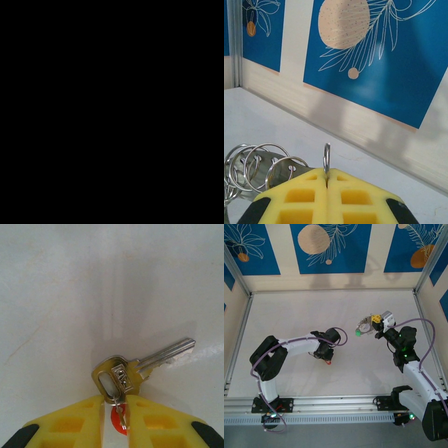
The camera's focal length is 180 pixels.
Query: quick q: the back wall at column 387, row 56 farther from cam than pixel column 431, row 10? Write 1 for yes and 0 for no.
Result: 1
Query: quick q: pixel column 237, row 15 farther from cam than pixel column 392, row 6? Write 1 for yes and 0 for no.
Result: 1
Query: quick q: pixel column 322, row 114 farther from cam than pixel column 422, row 142? Write 1 for yes and 0 for no.
Result: 1
Query: Estimate the camera's range to pixel column 419, row 91. No need to be exact.
Result: ~48 cm
Query: What distance separates pixel column 383, row 121 from the camera? No need to be exact.
Result: ~55 cm
Query: Please compute the straight-line distance between the back wall at column 387, row 56 and pixel column 422, row 142. No need to be exact.
Result: ~25 cm
